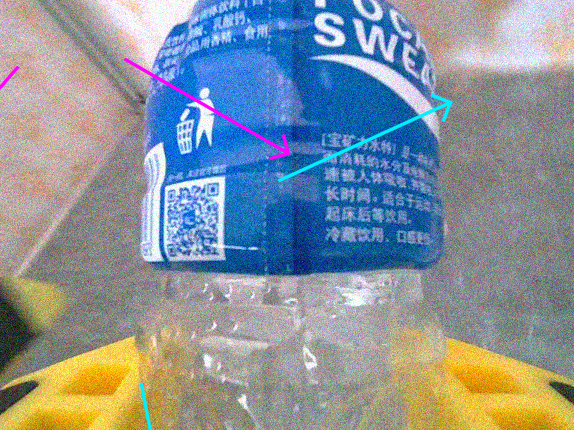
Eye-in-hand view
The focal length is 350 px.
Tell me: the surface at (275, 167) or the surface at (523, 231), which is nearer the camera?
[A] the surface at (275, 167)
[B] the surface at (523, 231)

A

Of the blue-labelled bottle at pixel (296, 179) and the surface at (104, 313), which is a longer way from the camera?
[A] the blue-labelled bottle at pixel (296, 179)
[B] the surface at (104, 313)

B

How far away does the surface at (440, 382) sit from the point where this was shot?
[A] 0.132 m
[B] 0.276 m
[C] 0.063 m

C

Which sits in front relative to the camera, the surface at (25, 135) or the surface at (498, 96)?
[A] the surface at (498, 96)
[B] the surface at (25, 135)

A

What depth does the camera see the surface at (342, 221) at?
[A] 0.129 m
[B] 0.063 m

B

